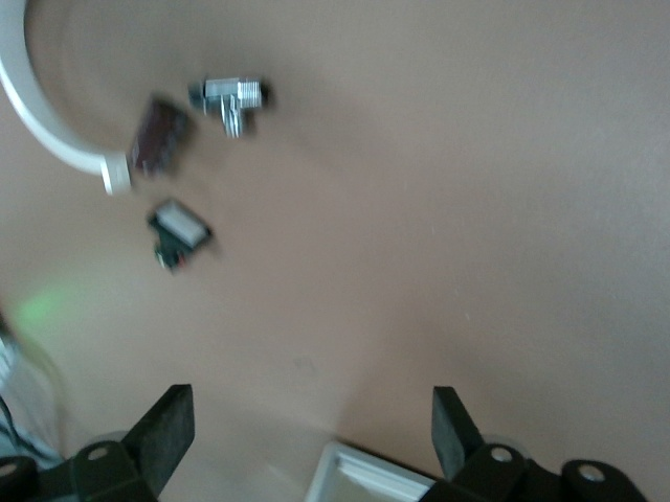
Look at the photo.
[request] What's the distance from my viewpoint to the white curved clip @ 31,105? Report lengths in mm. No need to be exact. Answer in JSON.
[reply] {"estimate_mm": 351}
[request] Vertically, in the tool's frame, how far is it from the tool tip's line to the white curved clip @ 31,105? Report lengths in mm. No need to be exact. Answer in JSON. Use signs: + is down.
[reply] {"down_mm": -177}
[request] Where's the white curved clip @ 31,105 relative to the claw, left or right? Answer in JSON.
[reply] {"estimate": "left"}
